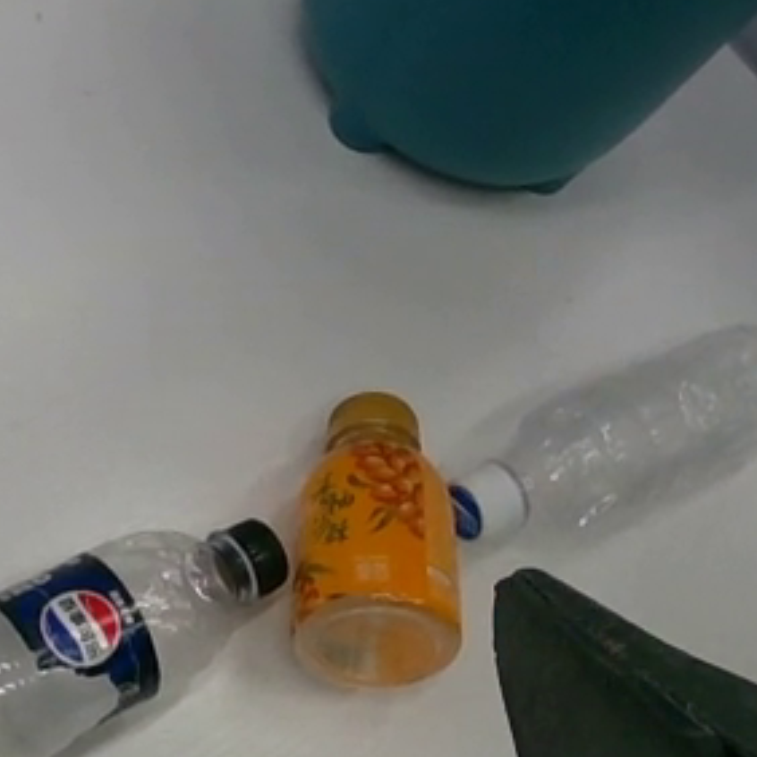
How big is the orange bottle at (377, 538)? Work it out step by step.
True size ≈ 12.4 cm
Edge pixels: (377, 393), (377, 685)
Apparent size = 685 − 393 = 292 px
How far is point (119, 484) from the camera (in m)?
0.43
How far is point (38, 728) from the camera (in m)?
0.34
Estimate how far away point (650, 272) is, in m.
0.59
